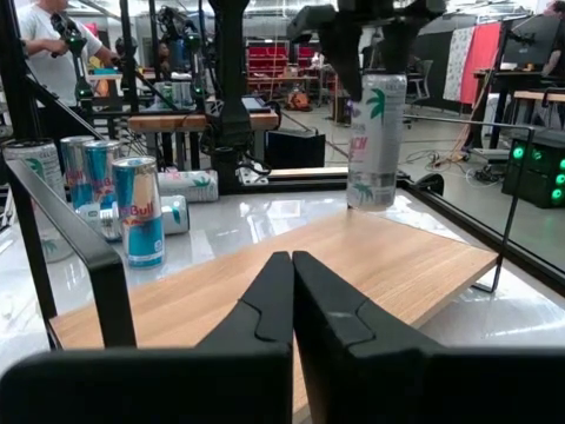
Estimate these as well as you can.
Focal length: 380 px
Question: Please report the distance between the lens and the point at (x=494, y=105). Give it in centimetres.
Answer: 377.9 centimetres

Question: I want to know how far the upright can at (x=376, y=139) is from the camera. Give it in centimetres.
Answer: 44.3 centimetres

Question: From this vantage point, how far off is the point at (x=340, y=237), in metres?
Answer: 0.443 metres

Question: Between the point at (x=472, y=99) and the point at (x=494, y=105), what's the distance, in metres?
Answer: 0.221 metres

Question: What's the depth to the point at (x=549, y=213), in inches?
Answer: 116.4 inches

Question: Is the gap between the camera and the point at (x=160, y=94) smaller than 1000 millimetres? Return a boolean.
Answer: False

